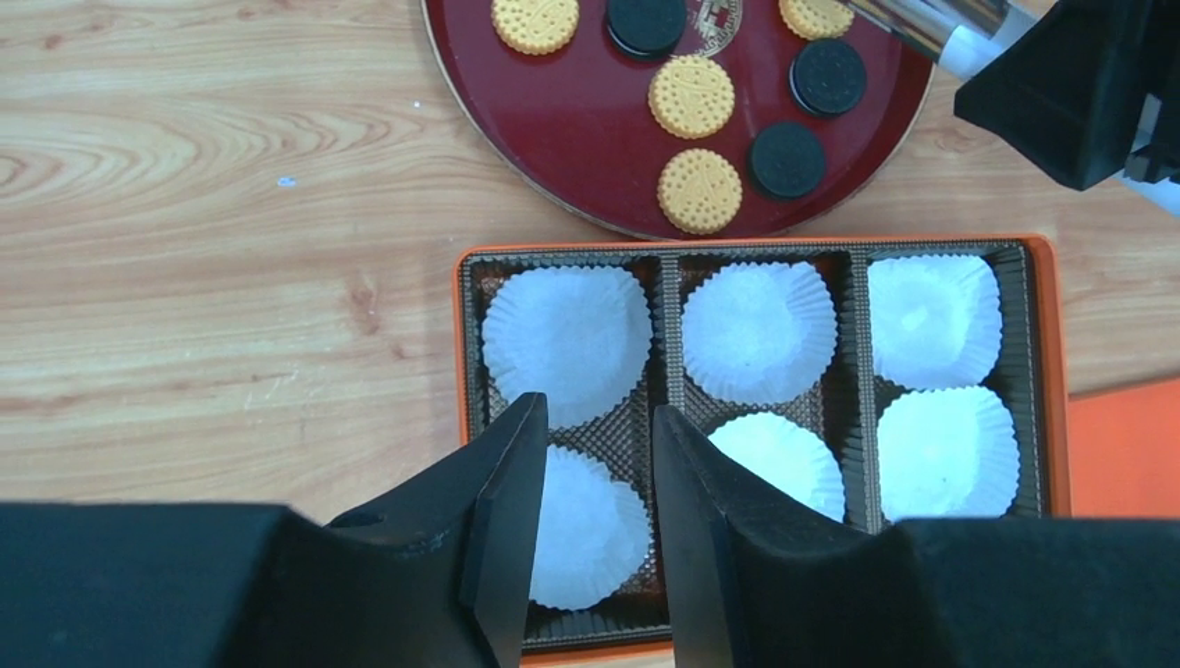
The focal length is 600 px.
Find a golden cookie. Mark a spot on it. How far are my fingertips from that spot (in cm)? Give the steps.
Where the fingertips would meet: at (597, 415), depth ≈ 14.9 cm
Golden cookie: at (699, 194), depth ≈ 34.1 cm
Forward = object depth − fingertip depth = 34.1 − 14.9 = 19.2 cm
Right of the fingertips ≈ 5.7 cm
Down from the fingertips ≈ -10.1 cm
Distance = √(forward² + right² + down²) = √(19.2² + 5.7² + (-10.1)²) = 22.4 cm
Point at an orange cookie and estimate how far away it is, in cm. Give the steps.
Position in the image: (543, 35)
Opposite edges: (496, 27), (575, 27)
Span in pixels = 575 − 496 = 79 px
Real span ≈ 4.4 cm
Depth = focal length × real span / span in pixels = 600 × 4.4 / 79 = 33.4 cm
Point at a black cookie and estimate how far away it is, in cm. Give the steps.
Position in the image: (825, 77)
Opposite edges: (810, 43), (844, 111)
Span in pixels = √((844 − 810)² + (111 − 43)²) = 76 px
Real span ≈ 4.5 cm
Depth = focal length × real span / span in pixels = 600 × 4.5 / 76 = 35.5 cm
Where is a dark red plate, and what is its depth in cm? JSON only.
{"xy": [554, 105], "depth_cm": 34.2}
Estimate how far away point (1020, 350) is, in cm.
33.7
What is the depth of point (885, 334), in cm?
36.0
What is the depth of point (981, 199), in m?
0.380
